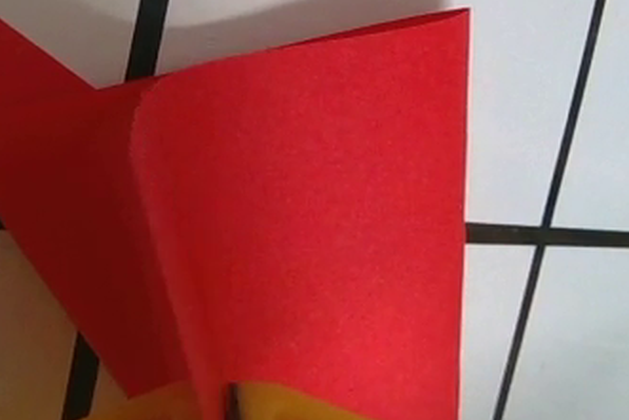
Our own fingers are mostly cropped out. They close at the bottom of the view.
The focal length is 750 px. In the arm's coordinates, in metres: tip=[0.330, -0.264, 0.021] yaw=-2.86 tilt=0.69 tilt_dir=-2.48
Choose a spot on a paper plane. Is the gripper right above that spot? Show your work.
Paper plane: at (304, 185)
Where the gripper would land: (174, 376)
Gap right in the image ≈ 0.017 m
Gap up in the image ≈ 0.025 m
Image right, in the arm's axes = (cos(yaw), sin(yaw)) = (cos(-2.86), sin(-2.86)) = (-0.961, -0.278)
Image up, in the arm's axes = (-sin(yaw), cos(yaw)) = (0.278, -0.961)
Move = gap right · image right + gap up · image up = 0.017 · (-0.961, -0.278) + 0.025 · (0.278, -0.961) = (-0.009, -0.029) m
New position = tip + move = (0.330, -0.264) + (-0.009, -0.029) = (0.321, -0.293) m
Distance to move = √((-0.009)² + (-0.029)²) = 0.030 m
Lined up (within 0.02 m)? 0.030 ≥ 0.02, so no
